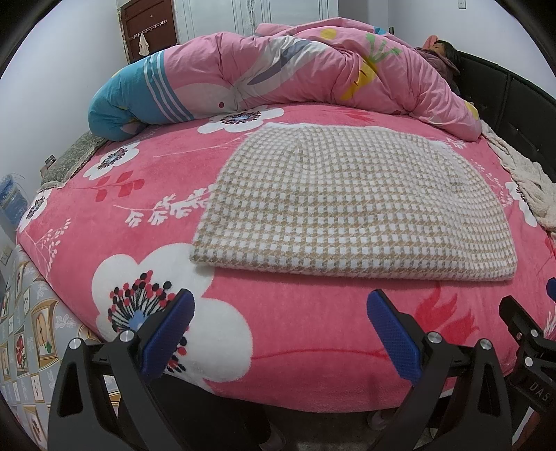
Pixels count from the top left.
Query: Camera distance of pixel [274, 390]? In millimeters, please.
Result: Approximately 170 millimeters.
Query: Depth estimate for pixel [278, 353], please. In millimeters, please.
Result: 177 millimeters, roughly.
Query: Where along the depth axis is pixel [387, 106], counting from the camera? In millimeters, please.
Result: 543 millimeters from the camera.
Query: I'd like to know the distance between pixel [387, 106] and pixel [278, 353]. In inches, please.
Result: I'd say 29.2 inches.
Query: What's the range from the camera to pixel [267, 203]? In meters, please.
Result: 0.248 meters or so.
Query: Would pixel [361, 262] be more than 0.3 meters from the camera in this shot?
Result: No
